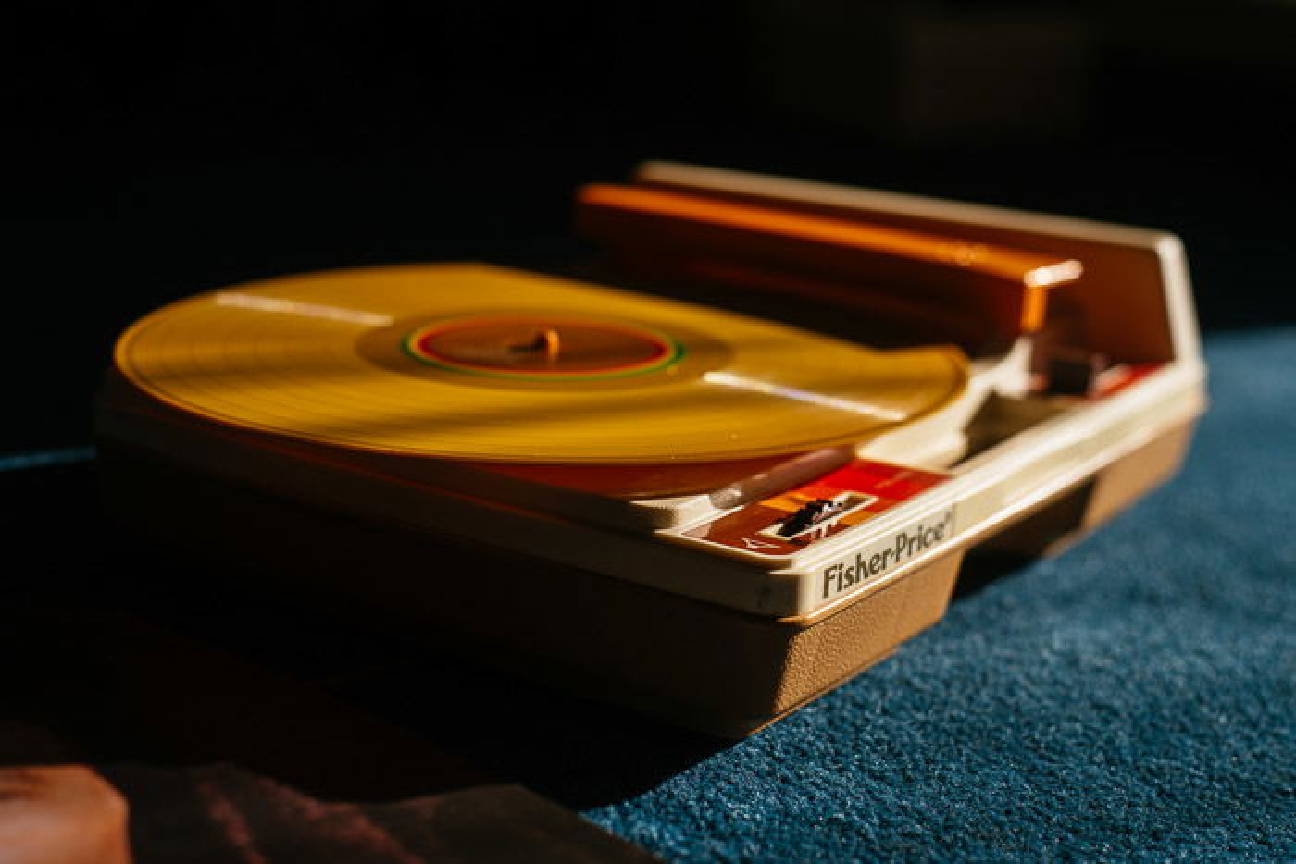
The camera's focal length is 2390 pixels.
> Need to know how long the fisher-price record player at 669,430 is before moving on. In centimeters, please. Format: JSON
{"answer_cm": 38.1}
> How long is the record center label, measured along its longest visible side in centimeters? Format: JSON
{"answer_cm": 10.3}
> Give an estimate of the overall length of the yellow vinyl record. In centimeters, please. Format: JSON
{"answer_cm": 30.1}
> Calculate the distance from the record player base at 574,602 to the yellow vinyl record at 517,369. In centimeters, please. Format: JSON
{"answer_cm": 12.7}
